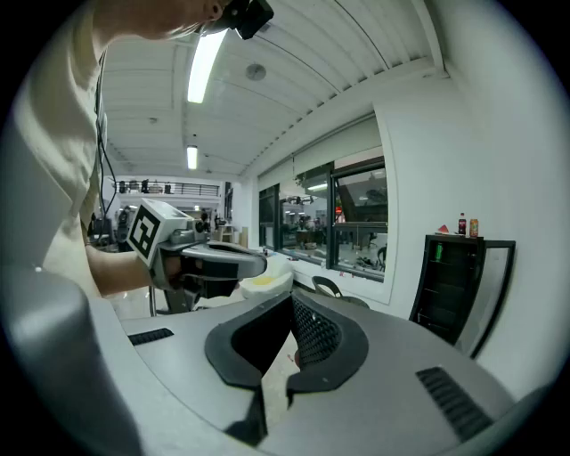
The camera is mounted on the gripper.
Q1. Determine the additional camera distance of the point at (216,169) over the point at (378,232). Use a full sentence.
A1. Along the optical axis, the point at (216,169) lies beyond the point at (378,232) by 2.00 meters.

Q2. I'd like the distance from the camera to the point at (180,125). Use a full sentence.
A2. The point at (180,125) lies at roughly 1.46 meters from the camera.

Q3. What's the range from the camera to the point at (397,207)? Use a full sentence.
A3. The distance from the camera to the point at (397,207) is 1.04 meters.

